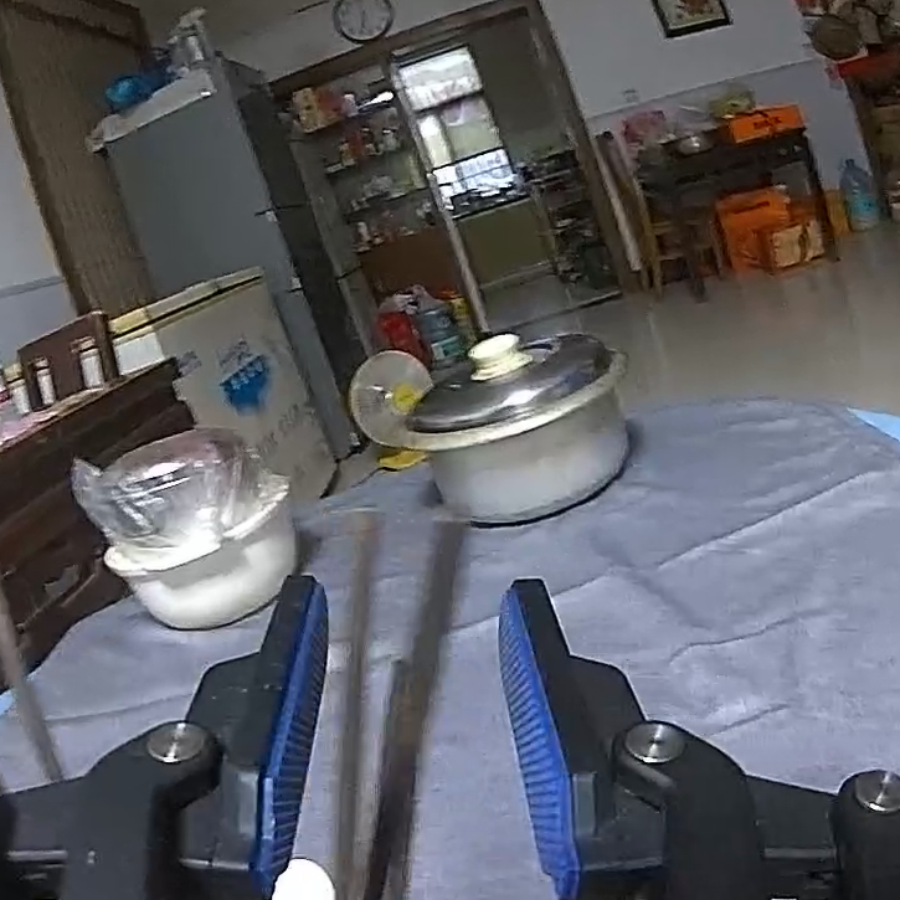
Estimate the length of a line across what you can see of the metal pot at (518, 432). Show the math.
True span ≈ 19.3 cm
Edges: (449, 506), (607, 348)
Span in pixels = √((607 - 449)² + (506 - 348)²) = 223 px
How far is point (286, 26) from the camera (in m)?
4.473
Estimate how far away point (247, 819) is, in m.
0.070
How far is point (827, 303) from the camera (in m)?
2.936
